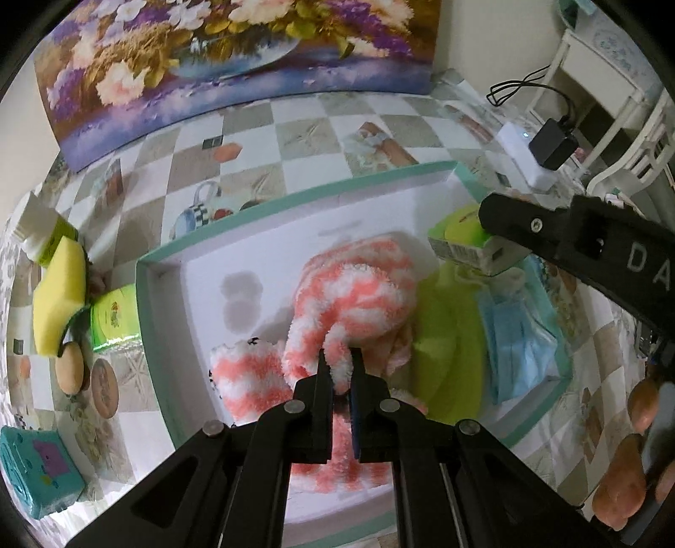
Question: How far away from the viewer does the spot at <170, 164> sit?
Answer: approximately 22.2 cm

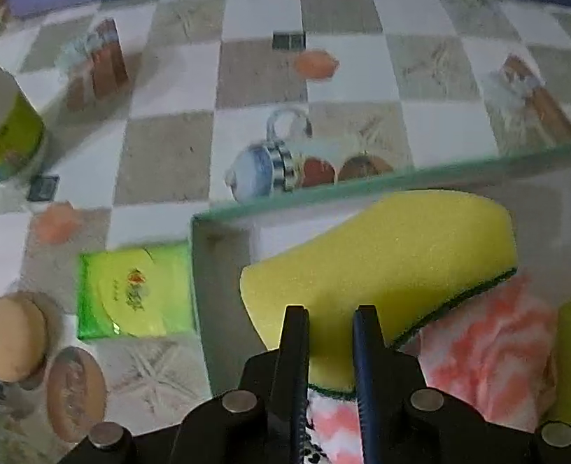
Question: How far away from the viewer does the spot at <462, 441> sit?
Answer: approximately 6.3 cm

